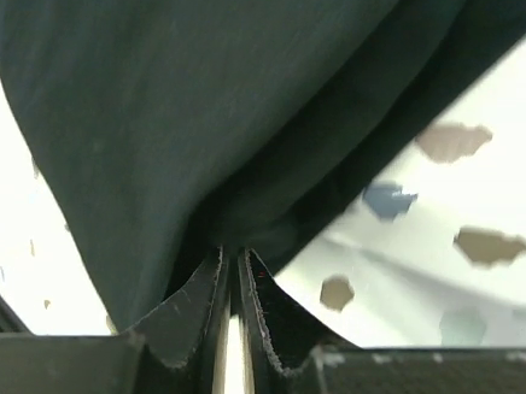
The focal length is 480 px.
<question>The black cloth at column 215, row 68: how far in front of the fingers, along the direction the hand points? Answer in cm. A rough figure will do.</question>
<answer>About 5 centimetres</answer>
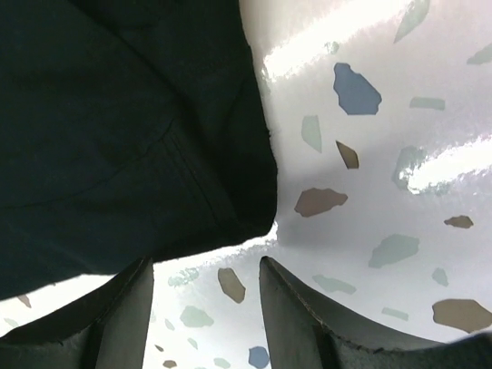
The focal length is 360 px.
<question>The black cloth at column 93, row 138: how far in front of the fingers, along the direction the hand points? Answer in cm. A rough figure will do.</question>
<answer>About 6 centimetres</answer>
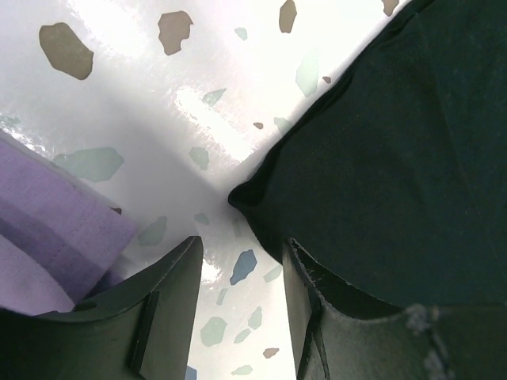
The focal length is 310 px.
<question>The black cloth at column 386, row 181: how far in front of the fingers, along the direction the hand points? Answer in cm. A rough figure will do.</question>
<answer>About 5 centimetres</answer>
